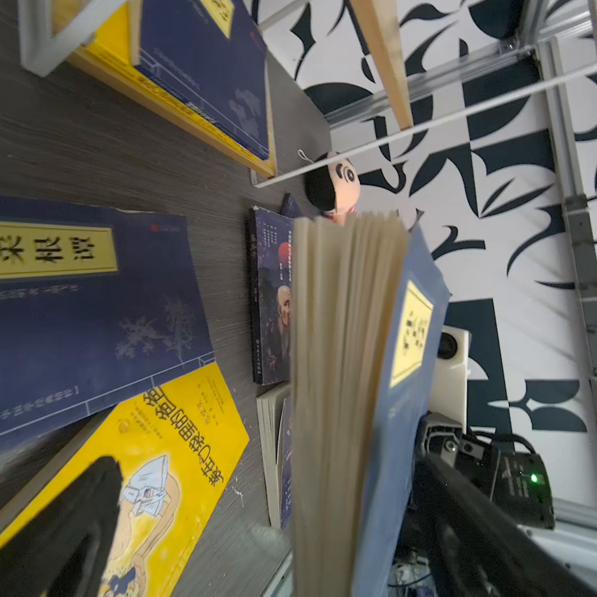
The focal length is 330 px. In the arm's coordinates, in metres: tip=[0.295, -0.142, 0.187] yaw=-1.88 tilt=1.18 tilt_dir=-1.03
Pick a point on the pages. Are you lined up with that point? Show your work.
Pages: at (343, 387)
Spot straight below the gripper: (262, 478)
Offset right in the image ≈ 0.000 m
Offset up in the image ≈ 0.023 m
Image right, in the arm's axes = (cos(yaw), sin(yaw)) = (cos(-1.88), sin(-1.88)) = (-0.304, -0.953)
Image up, in the arm's axes = (-sin(yaw), cos(yaw)) = (0.953, -0.304)
Move = offset right × image right + offset up × image up = 0.000 × (-0.304, -0.953) + 0.023 × (0.953, -0.304) = (0.022, -0.007) m
New position = tip + move = (0.295, -0.142) + (0.022, -0.007) = (0.317, -0.149) m
Length of the move = √(0.022² + (-0.007)²) = 0.023 m
Lined up (within 0.02 m)? 0.023 ≥ 0.02, so no
